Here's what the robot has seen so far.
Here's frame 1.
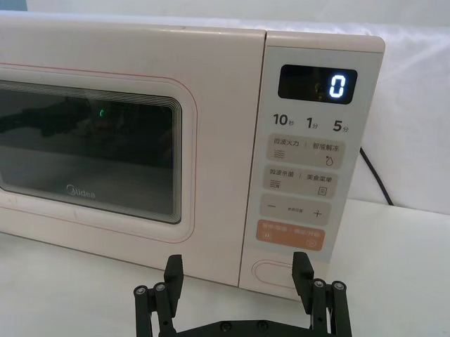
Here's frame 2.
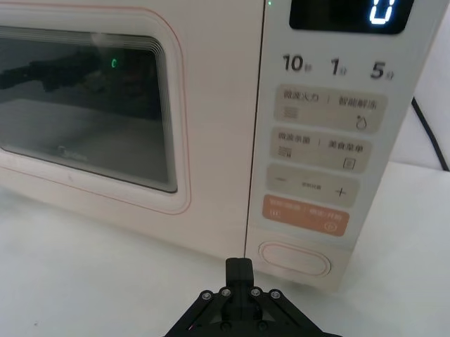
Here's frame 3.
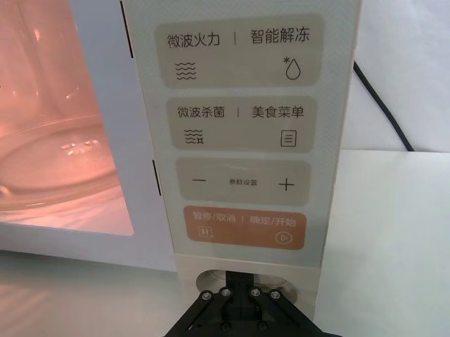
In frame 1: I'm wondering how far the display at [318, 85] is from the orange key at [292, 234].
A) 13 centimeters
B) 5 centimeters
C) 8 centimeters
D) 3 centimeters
A
